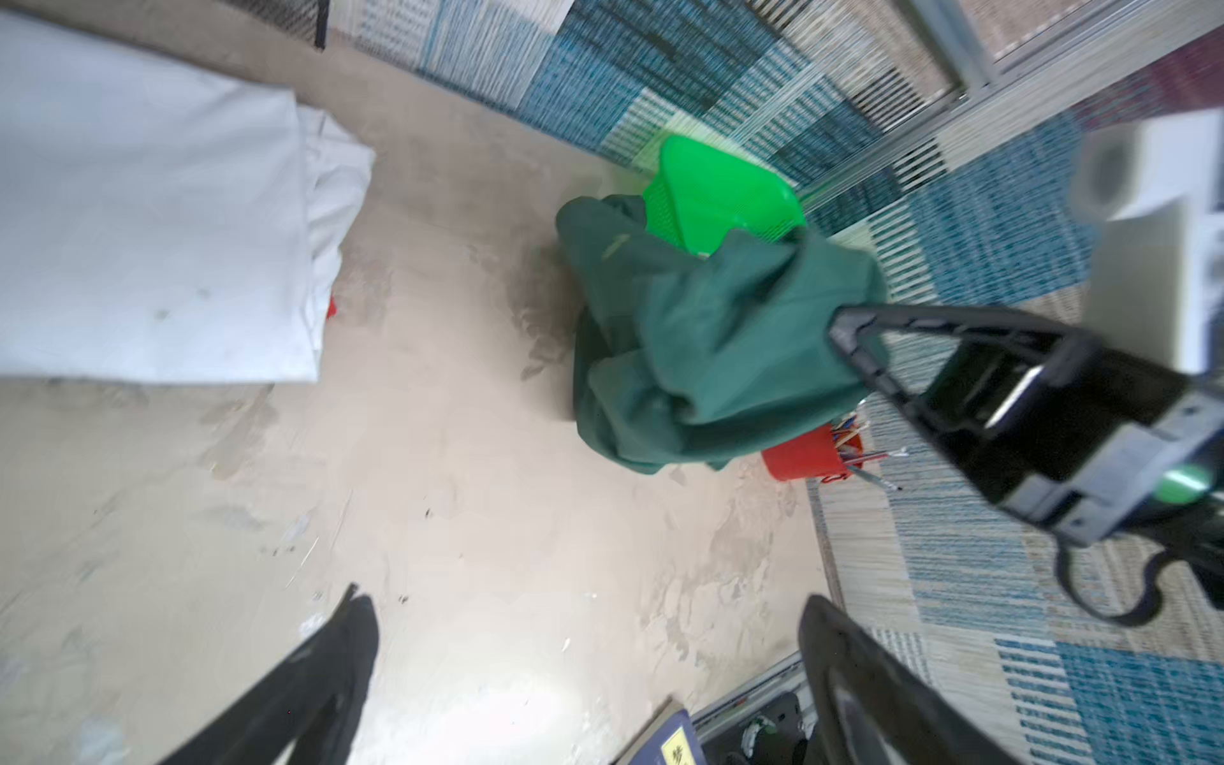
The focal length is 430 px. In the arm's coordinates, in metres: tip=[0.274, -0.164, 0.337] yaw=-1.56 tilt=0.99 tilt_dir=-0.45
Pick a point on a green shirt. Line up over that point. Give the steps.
Green shirt: pixel (702, 332)
Spot straight below the gripper: (354, 572)
Offset right in the picture ≈ 0.103 m
Offset up in the picture ≈ 0.113 m
Picture right, in the arm's axes = (cos(yaw), sin(yaw)) = (cos(-1.56), sin(-1.56)) = (0.011, -1.000)
Picture up, in the arm's axes = (-sin(yaw), cos(yaw)) = (1.000, 0.011)
Move = offset right × picture right + offset up × picture up = 0.103 × (0.011, -1.000) + 0.113 × (1.000, 0.011) = (0.114, -0.102) m
Target = tip + move = (0.274, -0.164) + (0.114, -0.102) = (0.388, -0.266) m
Length of the move = √(0.114² + (-0.102)²) = 0.153 m
Lined up already (within 0.02 m)? 0.153 ≥ 0.02, so no
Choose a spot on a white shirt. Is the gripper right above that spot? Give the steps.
White shirt: pixel (145, 252)
Spot straight below the gripper: (354, 572)
Offset right in the picture ≈ -0.159 m
Offset up in the picture ≈ 0.176 m
Picture right, in the arm's axes = (cos(yaw), sin(yaw)) = (cos(-1.56), sin(-1.56)) = (0.011, -1.000)
Picture up, in the arm's axes = (-sin(yaw), cos(yaw)) = (1.000, 0.011)
Move = offset right × picture right + offset up × picture up = -0.159 × (0.011, -1.000) + 0.176 × (1.000, 0.011) = (0.174, 0.161) m
Target = tip + move = (0.274, -0.164) + (0.174, 0.161) = (0.448, -0.003) m
Length of the move = √(0.174² + 0.161²) = 0.237 m
Lined up (within 0.02 m)? 0.237 ≥ 0.02, so no
